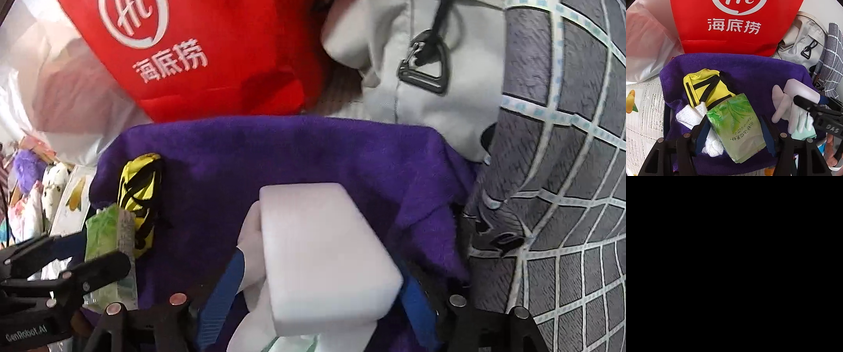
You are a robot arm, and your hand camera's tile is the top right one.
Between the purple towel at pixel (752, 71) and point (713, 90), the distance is 0.097 m.
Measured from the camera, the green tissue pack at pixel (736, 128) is 0.100 m away.
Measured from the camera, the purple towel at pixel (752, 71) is 0.205 m away.
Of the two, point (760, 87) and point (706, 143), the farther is point (760, 87).
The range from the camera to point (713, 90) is 0.155 m.
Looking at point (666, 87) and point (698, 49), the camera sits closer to point (666, 87).
